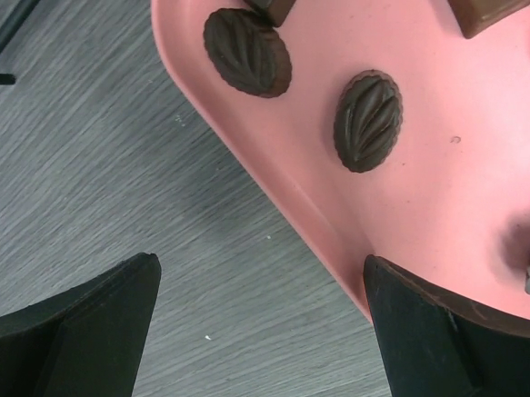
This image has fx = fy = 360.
How far in the gripper's pointing direction does the chocolate seen at 246,50 lie beyond the fingertips? Answer in mm. Roughly 44 millimetres
My fingers vs the pink tray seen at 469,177: how far apart, left to right? Answer in mm. 78 millimetres right
How far ahead of your fingertips is the pink tray, counting only the way the gripper faces? Answer in mm. Roughly 14 millimetres
